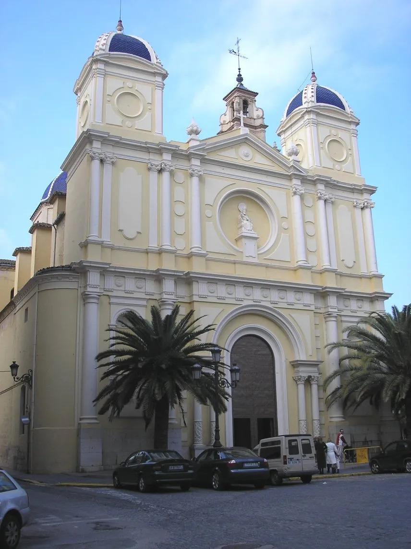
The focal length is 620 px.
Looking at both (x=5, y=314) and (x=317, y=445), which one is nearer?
(x=317, y=445)

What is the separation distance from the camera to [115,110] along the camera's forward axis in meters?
29.7

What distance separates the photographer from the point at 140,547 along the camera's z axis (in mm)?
9219

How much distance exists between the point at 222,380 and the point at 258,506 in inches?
421

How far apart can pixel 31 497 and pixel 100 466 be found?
7.81 m

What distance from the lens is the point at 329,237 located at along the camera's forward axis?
3319cm

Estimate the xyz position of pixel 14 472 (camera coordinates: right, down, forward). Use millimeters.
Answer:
(-8035, 8359, 25922)

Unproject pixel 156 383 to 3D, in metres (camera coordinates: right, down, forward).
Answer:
(-1.70, 3.79, 21.44)

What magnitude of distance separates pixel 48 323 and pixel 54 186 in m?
19.1

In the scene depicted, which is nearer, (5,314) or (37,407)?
(37,407)

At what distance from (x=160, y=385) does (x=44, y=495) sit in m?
5.87

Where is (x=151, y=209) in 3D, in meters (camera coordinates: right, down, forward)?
(-2.48, -2.99, 28.53)

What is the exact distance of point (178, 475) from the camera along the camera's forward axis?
16.7 meters

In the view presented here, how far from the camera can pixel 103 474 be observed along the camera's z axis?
22.6 m

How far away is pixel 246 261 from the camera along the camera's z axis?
30219 mm

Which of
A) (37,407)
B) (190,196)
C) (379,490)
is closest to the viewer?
(379,490)

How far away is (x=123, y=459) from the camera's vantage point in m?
24.5

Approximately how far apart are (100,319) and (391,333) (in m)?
12.9

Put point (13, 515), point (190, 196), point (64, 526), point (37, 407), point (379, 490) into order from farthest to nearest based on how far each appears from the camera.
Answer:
1. point (190, 196)
2. point (37, 407)
3. point (379, 490)
4. point (64, 526)
5. point (13, 515)

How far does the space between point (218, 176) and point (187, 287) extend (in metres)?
6.42

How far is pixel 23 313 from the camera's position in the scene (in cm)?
2964

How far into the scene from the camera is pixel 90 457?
23.7 m

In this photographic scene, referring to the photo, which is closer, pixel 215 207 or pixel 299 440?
pixel 299 440
